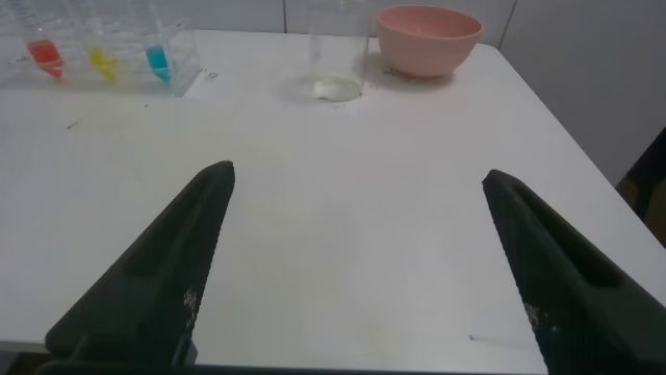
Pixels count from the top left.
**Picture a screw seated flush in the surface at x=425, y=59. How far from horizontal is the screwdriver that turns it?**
about 20°

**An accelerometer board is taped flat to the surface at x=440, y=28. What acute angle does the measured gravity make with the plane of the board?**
about 23°

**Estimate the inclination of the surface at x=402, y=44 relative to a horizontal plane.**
about 72°

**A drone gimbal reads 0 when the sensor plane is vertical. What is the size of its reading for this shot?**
about 42°

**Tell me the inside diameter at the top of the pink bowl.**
about 14 centimetres

